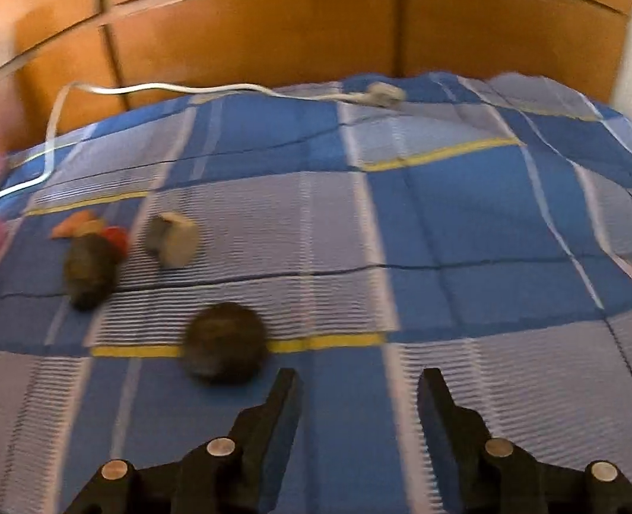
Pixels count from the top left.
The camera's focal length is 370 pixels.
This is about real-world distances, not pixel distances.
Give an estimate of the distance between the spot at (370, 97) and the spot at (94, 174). About 29.3 centimeters
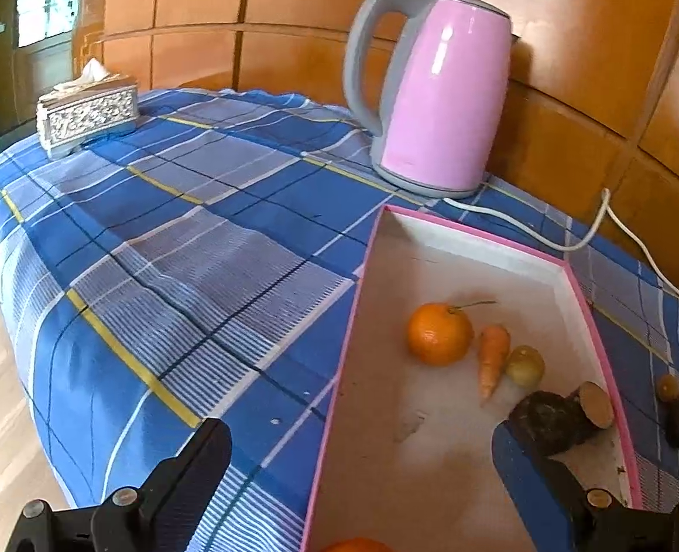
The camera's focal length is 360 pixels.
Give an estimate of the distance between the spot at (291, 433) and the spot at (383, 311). About 10.8 centimeters
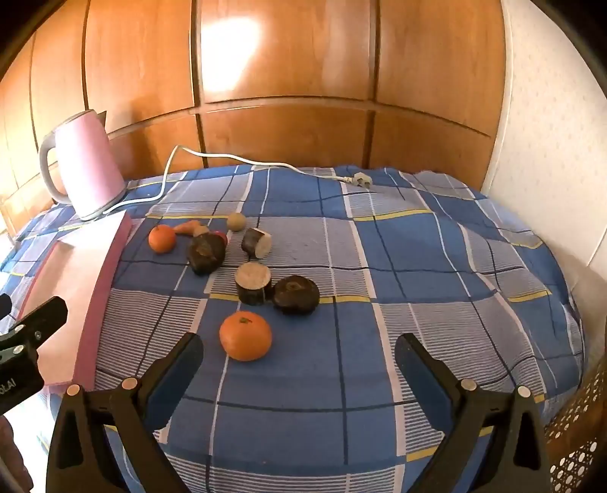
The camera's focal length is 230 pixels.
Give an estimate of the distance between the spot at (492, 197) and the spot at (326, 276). About 60.6 centimeters
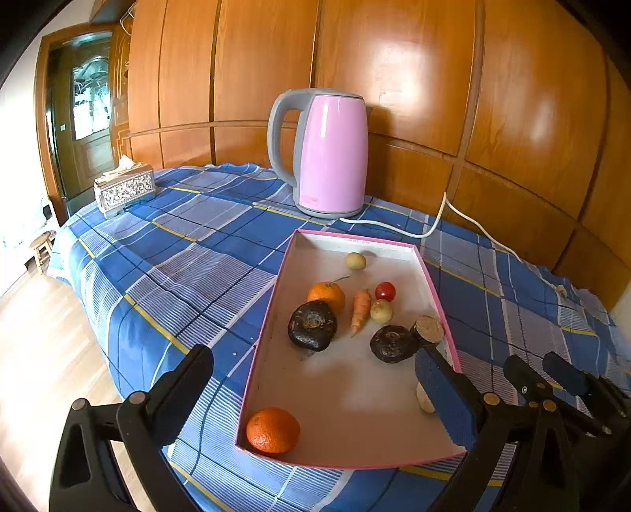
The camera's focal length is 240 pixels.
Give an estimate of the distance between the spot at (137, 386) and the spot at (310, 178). About 42.0 centimeters
